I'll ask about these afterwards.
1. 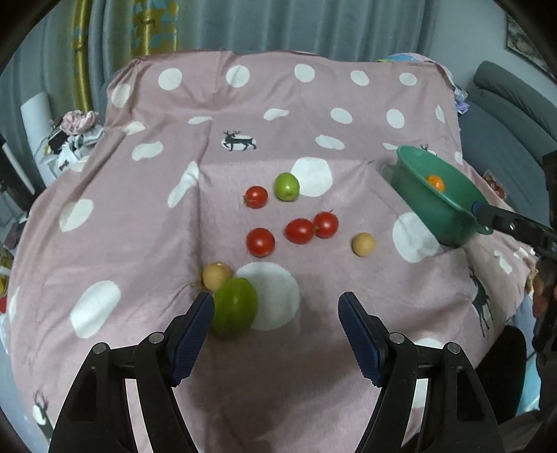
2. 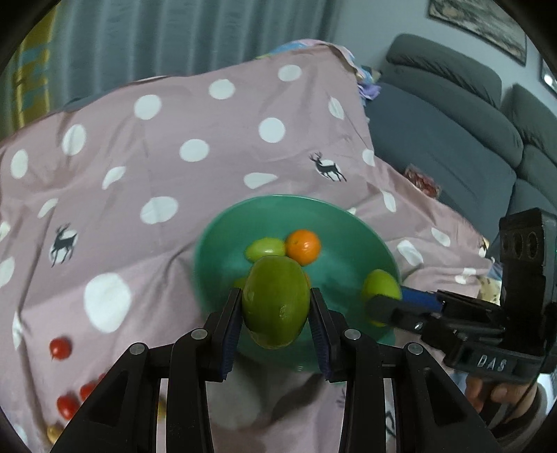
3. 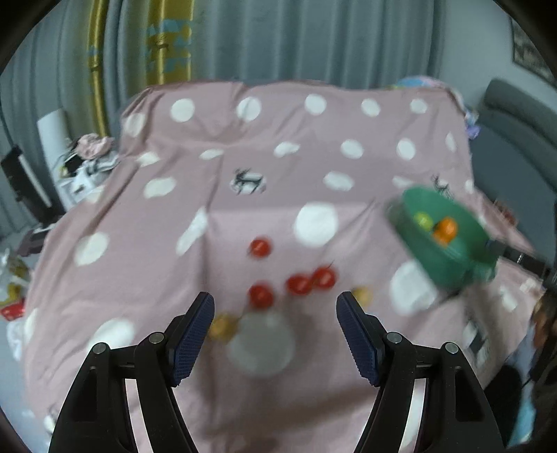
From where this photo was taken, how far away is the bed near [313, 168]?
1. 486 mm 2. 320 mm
1. 486 mm
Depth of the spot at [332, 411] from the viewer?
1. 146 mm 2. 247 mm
1. 146 mm
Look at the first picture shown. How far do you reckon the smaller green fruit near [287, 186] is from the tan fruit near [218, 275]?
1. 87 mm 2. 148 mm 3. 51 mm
2. 148 mm
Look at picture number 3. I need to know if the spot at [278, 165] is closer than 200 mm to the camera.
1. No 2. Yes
1. No
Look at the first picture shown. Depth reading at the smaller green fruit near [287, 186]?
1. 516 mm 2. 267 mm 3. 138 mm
2. 267 mm
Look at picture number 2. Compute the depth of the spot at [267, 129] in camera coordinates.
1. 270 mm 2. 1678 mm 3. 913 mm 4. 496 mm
4. 496 mm
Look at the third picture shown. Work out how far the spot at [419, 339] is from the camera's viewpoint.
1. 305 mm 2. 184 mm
2. 184 mm
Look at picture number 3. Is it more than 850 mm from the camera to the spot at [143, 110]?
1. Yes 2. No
2. No
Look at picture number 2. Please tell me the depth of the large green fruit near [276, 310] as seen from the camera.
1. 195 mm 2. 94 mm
2. 94 mm
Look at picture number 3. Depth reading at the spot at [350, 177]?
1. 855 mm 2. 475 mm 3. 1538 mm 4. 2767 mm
2. 475 mm
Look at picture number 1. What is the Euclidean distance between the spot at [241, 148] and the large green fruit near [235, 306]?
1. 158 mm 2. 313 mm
2. 313 mm
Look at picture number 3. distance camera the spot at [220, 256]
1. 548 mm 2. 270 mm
2. 270 mm
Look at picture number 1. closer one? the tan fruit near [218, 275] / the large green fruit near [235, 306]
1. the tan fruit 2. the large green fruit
2. the large green fruit
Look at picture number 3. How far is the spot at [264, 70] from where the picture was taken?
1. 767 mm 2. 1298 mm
1. 767 mm
